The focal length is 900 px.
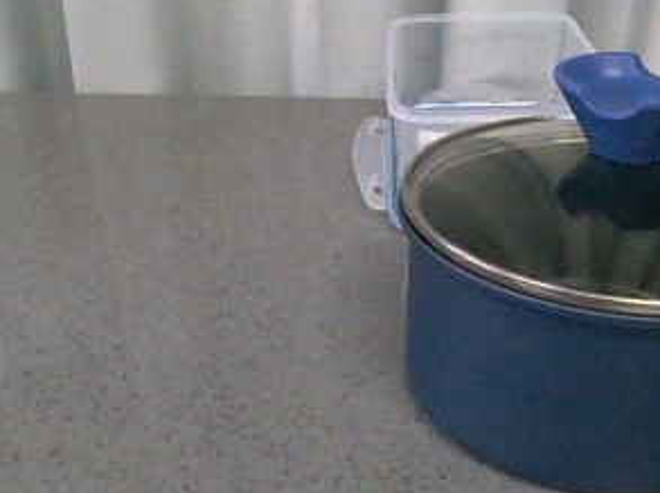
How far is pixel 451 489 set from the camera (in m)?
0.333

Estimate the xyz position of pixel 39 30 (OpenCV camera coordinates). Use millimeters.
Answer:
(-246, -182, 787)

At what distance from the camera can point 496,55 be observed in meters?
0.692

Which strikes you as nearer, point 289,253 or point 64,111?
point 289,253

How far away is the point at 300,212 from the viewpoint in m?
0.558

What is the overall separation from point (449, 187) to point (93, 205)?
0.958 feet

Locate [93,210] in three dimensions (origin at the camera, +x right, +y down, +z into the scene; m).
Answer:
(-0.146, -0.022, 0.567)

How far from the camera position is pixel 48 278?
0.490 m

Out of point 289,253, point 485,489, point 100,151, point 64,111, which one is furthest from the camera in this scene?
point 64,111

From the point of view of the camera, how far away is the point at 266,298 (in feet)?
1.528

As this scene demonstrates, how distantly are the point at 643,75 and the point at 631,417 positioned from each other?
133 mm

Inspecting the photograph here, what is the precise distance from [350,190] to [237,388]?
225 mm

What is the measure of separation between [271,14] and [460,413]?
1.582 ft

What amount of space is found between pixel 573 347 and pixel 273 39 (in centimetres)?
51.5

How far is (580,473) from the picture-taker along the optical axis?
32.1cm

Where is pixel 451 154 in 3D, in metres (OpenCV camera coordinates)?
(0.052, -0.039, 0.384)

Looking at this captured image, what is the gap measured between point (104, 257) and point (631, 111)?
1.012 ft

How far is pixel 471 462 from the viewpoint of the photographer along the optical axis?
34.7 centimetres

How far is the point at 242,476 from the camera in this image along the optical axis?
1.127 feet

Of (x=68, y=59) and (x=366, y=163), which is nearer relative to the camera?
(x=366, y=163)

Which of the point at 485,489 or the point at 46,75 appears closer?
the point at 485,489

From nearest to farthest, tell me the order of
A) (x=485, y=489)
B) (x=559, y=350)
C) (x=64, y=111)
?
1. (x=559, y=350)
2. (x=485, y=489)
3. (x=64, y=111)

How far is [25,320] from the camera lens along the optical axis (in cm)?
44.9
